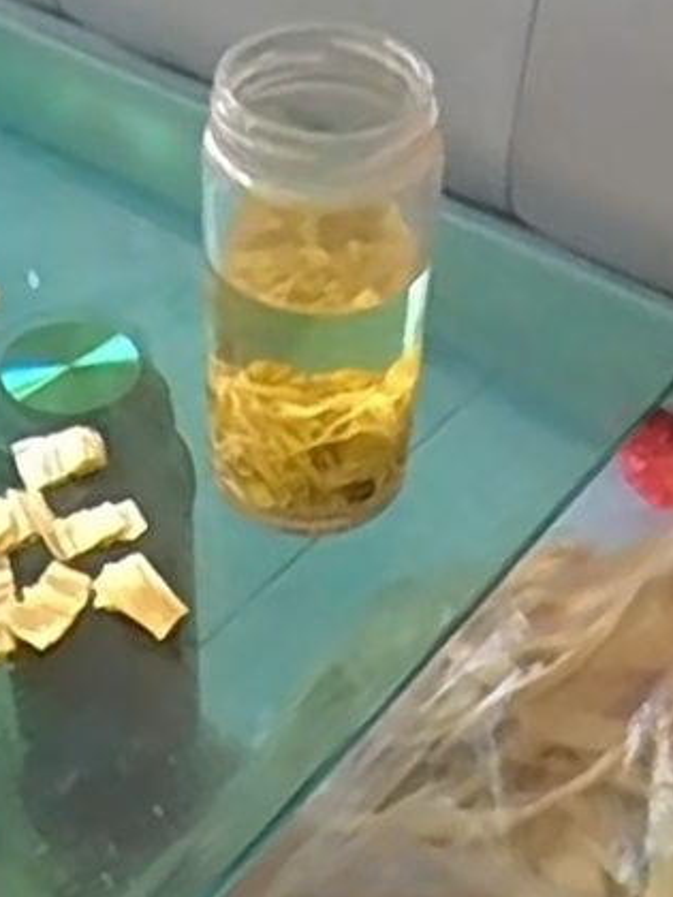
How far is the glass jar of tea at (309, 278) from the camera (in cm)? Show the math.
Edges: (322, 24), (322, 535)
Actual span ≈ 15.9 cm
Apparent span = 535 − 24 = 511 px
Focal length ≈ 1520 px
Depth = focal length × actual span / apparent span = 1520 × 15.9 / 511 = 47.3 cm
